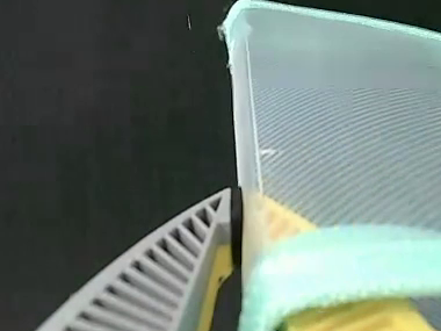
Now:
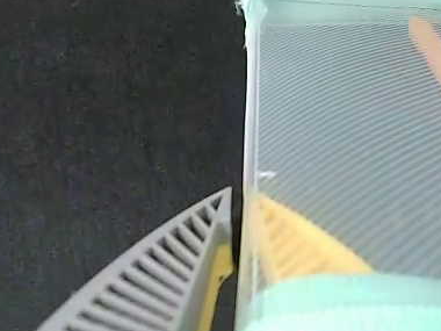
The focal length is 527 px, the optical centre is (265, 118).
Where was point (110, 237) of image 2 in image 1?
hidden
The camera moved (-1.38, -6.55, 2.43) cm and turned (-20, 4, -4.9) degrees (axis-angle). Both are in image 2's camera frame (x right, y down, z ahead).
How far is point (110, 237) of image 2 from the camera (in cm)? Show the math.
Same point in image 1: hidden, so can't triangulate
Estimated depth: about 26.8 cm
